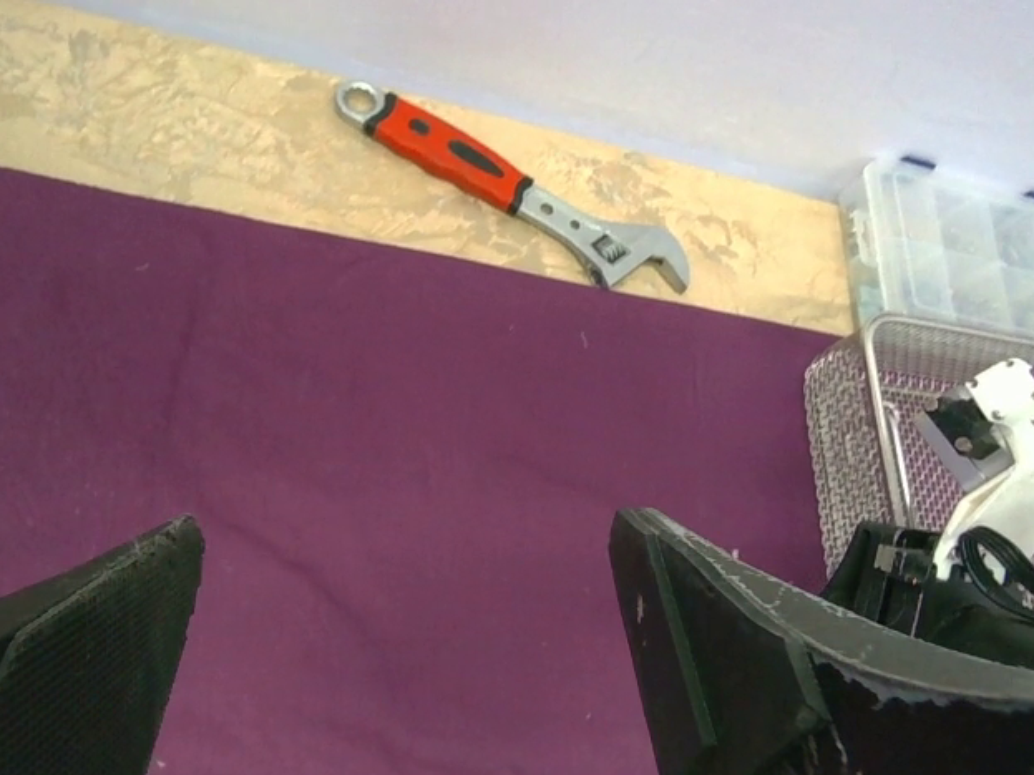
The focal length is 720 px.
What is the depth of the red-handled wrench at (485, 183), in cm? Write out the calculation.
True span ~ 25.0 cm
Edges: (338, 110), (688, 285)
Span in pixels = sqrt((688 - 338)**2 + (285 - 110)**2) = 391 px
Depth = focal length * true span / span in pixels = 720 * 25.0 / 391 = 46.0 cm
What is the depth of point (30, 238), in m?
0.372
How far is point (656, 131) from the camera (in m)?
0.498
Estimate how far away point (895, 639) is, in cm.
8.2
